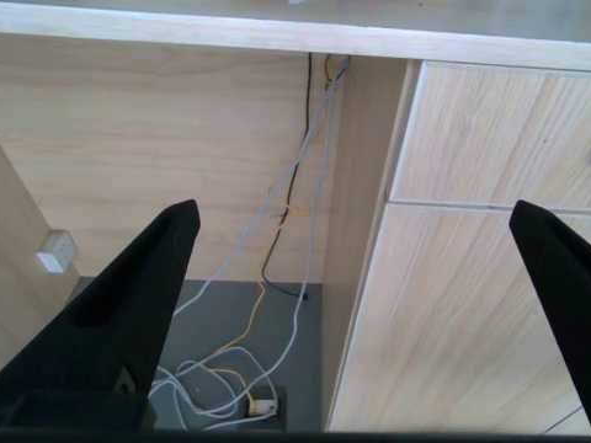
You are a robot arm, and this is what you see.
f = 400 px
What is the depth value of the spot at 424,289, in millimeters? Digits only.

476

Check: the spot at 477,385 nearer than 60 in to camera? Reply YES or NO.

YES

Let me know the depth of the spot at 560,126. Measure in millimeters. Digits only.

312

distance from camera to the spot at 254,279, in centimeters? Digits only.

131.9

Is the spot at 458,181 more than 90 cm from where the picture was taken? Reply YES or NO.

NO

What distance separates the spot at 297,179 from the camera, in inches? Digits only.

39.6

